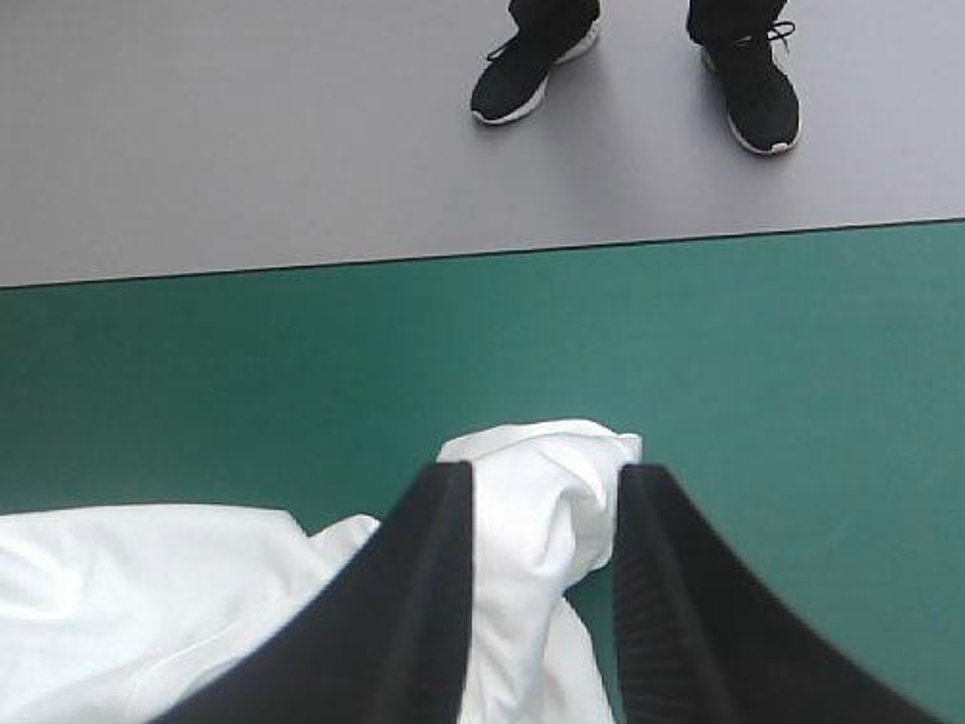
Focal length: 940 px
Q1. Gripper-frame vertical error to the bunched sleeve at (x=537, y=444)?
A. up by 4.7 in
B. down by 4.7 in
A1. B.

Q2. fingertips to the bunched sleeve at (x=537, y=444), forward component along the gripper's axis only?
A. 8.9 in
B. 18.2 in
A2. A.

